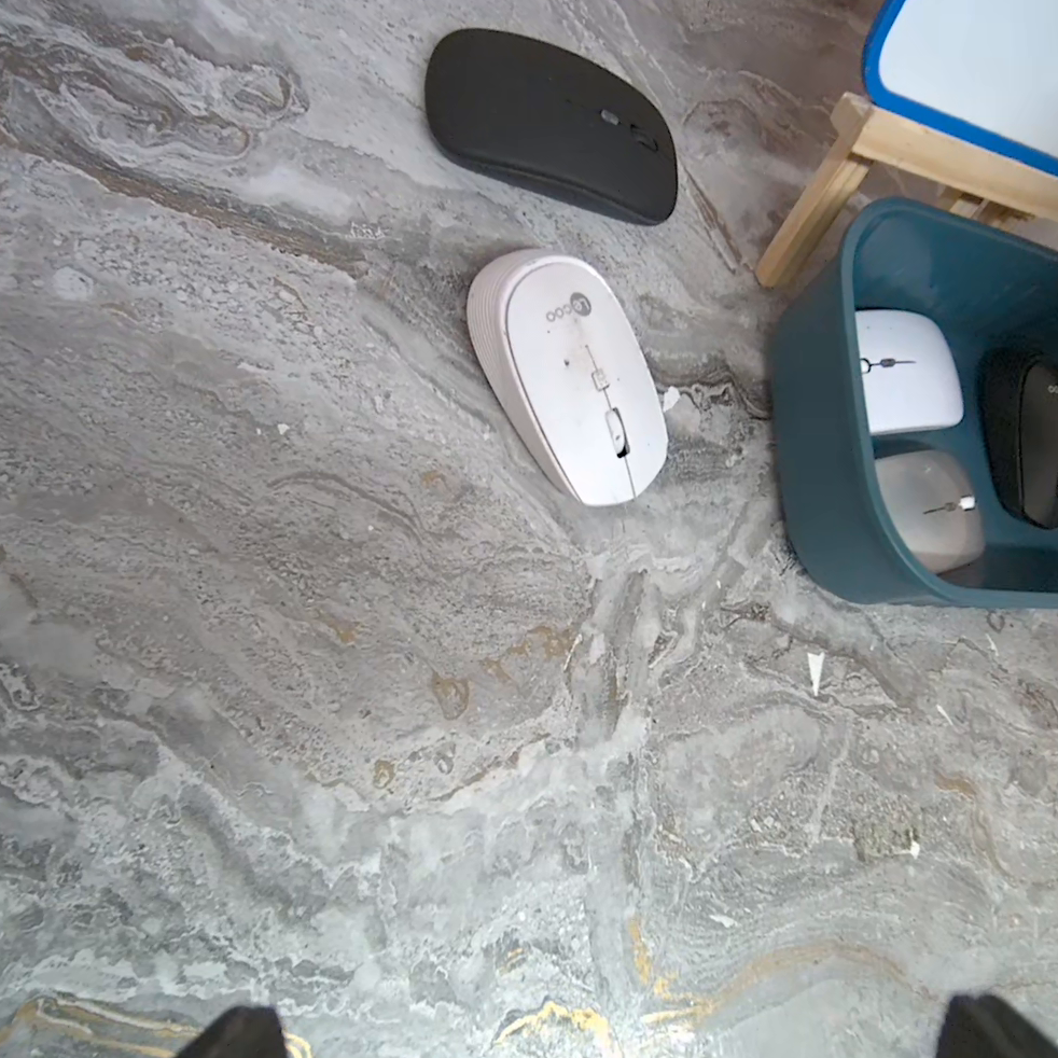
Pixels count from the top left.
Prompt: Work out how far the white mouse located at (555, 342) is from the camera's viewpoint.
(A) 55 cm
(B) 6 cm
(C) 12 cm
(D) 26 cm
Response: (D)

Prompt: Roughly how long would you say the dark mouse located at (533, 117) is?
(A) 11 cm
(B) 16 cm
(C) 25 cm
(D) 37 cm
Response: (A)

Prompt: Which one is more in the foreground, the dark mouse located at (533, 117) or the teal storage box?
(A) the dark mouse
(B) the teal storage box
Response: (A)

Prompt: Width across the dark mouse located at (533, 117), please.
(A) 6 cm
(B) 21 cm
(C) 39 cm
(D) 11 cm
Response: (A)

